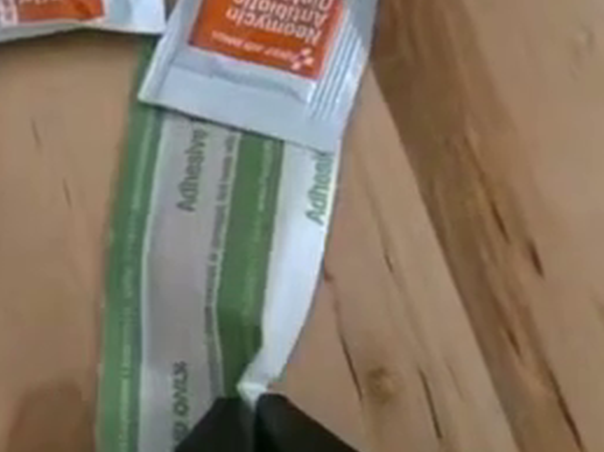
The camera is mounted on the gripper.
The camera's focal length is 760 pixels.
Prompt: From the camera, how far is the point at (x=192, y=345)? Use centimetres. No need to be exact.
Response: 12

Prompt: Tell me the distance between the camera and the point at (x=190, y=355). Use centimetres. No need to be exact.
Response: 12

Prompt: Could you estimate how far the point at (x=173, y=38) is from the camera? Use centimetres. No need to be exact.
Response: 13

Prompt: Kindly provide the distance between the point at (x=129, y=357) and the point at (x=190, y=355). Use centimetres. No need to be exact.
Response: 1

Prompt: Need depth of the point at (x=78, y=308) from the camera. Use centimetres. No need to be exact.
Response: 12

